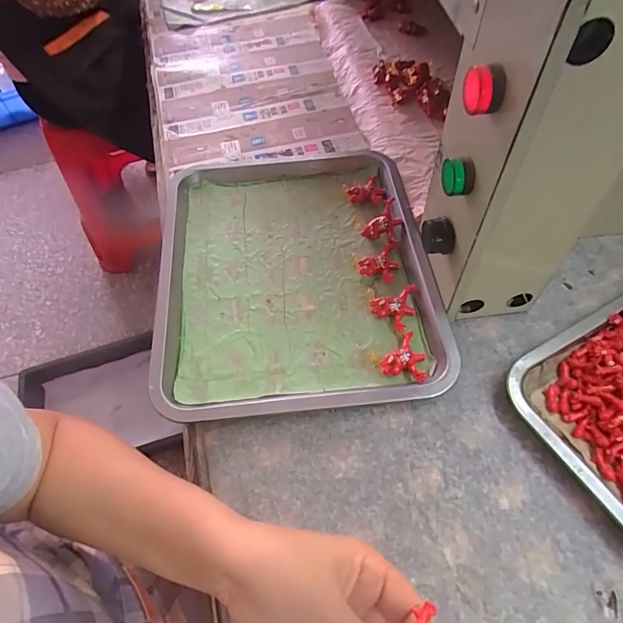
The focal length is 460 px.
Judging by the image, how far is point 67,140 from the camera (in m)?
1.098

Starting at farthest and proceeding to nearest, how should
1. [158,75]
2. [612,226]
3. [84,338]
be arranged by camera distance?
[84,338] > [158,75] > [612,226]

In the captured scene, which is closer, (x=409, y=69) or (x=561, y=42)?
(x=561, y=42)

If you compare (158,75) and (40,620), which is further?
(158,75)

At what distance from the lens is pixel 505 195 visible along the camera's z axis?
0.983 ft

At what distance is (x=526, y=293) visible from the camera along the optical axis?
1.320ft

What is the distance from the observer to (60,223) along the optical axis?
58.60 inches

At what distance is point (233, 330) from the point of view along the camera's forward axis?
0.429 metres

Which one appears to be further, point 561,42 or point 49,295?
point 49,295

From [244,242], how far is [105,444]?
0.243 m

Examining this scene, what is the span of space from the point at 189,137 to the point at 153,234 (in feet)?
2.782

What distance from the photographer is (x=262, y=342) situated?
0.424m

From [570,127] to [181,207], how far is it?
392 millimetres

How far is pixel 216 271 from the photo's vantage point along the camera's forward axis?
467mm

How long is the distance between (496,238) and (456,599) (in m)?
0.249

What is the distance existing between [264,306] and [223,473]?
0.157 meters

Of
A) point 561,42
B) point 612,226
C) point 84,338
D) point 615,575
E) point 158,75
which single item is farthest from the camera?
point 84,338

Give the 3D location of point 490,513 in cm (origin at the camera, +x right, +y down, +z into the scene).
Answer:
(12.9, 14.6, 34.5)

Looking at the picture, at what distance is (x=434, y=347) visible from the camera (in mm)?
409

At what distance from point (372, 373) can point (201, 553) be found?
0.654ft

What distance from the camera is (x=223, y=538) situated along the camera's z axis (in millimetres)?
264

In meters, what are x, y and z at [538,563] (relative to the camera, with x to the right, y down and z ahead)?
(0.155, 0.172, 0.328)

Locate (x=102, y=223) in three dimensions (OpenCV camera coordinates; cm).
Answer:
(-65.2, -27.6, 138.4)
